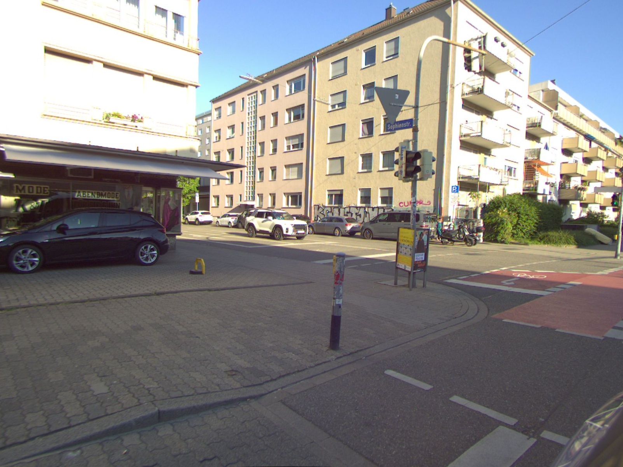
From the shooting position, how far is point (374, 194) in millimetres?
31253

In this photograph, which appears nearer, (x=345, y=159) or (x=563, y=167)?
(x=345, y=159)

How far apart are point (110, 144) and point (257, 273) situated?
5.90 m

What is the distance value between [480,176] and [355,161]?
10062 mm

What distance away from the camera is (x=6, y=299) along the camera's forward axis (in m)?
5.54

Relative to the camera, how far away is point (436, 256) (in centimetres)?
1429

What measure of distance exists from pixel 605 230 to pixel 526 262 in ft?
80.2

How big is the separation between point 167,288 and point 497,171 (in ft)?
87.2

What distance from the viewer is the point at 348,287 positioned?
8.02m

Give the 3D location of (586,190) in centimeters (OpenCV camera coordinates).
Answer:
(3054, -461, 4503)

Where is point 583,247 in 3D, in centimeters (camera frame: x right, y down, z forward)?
(1473, 71, 2200)

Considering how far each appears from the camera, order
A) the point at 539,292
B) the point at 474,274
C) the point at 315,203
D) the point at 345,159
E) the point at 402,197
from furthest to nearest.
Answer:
the point at 315,203 → the point at 345,159 → the point at 402,197 → the point at 474,274 → the point at 539,292

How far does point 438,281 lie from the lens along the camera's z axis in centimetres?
936

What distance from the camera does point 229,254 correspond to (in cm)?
1299

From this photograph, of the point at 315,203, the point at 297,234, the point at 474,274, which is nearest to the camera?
the point at 474,274

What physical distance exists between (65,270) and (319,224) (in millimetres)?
22510

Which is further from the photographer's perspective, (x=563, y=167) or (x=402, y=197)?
(x=563, y=167)

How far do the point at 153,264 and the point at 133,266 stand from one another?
0.58 metres

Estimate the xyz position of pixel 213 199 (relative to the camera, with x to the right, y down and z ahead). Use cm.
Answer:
(-1301, -431, 5049)

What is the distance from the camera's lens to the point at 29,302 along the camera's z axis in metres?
5.44

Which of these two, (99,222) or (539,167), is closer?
(99,222)

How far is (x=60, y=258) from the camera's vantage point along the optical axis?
8.60 m

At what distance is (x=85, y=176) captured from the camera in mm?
10967
